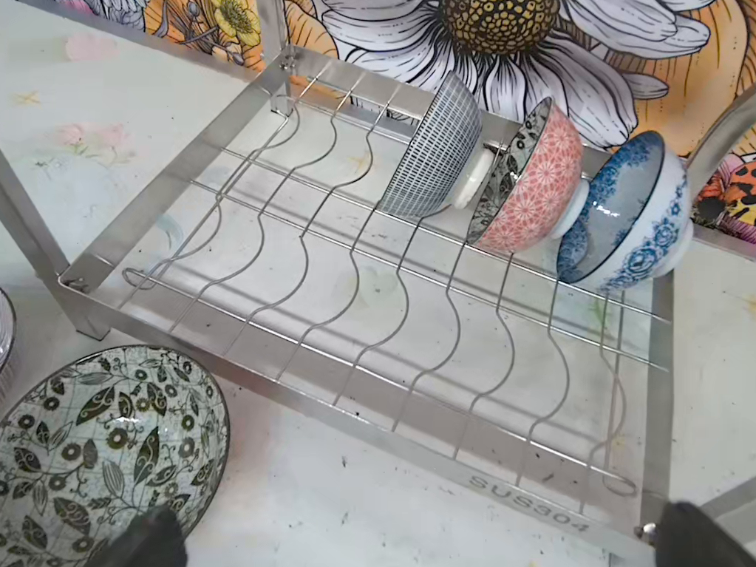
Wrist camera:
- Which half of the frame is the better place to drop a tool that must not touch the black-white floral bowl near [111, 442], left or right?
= right
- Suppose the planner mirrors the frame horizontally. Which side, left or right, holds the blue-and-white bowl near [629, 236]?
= left
